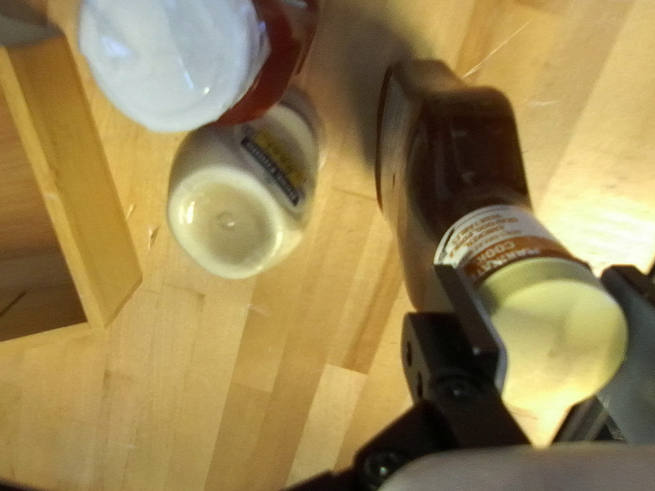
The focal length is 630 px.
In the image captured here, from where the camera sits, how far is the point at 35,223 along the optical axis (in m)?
0.365

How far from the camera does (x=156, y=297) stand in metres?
0.391

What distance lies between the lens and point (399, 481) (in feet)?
0.262

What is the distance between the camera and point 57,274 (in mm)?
375

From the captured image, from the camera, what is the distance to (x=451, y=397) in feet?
0.371

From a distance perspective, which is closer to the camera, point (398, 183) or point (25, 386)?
point (398, 183)

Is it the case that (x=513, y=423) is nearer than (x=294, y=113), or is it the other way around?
(x=513, y=423)

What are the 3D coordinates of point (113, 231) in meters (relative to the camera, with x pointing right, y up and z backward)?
(-0.121, 0.008, -0.352)

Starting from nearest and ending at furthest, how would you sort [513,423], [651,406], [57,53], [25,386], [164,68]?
[513,423]
[651,406]
[164,68]
[57,53]
[25,386]

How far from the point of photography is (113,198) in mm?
358

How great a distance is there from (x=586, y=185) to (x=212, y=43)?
239 mm

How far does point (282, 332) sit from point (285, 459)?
103 millimetres

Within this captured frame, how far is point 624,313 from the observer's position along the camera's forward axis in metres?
0.146

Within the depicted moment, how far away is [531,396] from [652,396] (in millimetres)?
24

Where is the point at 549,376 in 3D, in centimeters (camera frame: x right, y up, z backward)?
(5.0, -3.0, -14.5)

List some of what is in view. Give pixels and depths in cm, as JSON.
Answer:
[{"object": "brown bottle", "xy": [452, 157], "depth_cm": 20.6}, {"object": "cream jar", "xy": [242, 200], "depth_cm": 21.5}, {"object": "white-capped red bottle", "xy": [290, 31], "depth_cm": 22.5}]

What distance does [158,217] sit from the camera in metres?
0.370

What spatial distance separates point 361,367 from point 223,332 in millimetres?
90
